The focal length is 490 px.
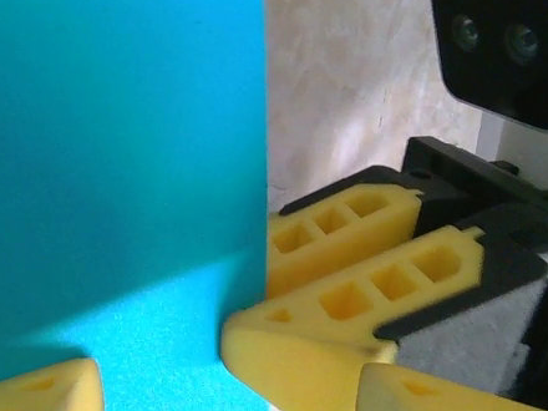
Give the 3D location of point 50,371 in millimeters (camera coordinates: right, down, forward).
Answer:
(-38, 29, 80)

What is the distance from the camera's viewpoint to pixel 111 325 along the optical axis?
9.0 cm

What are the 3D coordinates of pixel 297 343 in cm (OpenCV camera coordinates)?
(0.5, 2.9, 10.4)

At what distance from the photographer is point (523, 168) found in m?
0.16

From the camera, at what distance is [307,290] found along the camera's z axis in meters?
0.12

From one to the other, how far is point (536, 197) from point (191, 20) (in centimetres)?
10.5

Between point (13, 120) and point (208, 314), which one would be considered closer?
point (13, 120)

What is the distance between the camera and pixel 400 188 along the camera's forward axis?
0.14 metres

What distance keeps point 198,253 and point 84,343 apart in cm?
2.8

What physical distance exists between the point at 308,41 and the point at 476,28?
0.08 m

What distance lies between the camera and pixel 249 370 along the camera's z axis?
0.11 m

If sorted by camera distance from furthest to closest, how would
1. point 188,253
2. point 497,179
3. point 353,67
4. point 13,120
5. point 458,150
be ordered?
1. point 353,67
2. point 458,150
3. point 497,179
4. point 188,253
5. point 13,120

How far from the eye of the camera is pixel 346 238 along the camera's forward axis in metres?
0.13

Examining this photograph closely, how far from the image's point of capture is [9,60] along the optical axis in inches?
2.72

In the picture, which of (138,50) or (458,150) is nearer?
(138,50)

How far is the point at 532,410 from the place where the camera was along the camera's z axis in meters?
0.07

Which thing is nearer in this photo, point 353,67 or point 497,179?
point 497,179

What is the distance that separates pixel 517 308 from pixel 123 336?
3.22 inches

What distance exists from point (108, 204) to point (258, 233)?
3.9 centimetres

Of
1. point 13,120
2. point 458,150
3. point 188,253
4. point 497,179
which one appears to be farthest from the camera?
point 458,150

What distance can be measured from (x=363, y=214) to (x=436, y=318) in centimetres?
4.8

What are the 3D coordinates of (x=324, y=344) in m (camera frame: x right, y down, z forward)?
(0.010, 0.028, 0.102)

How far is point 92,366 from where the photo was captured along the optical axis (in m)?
0.09
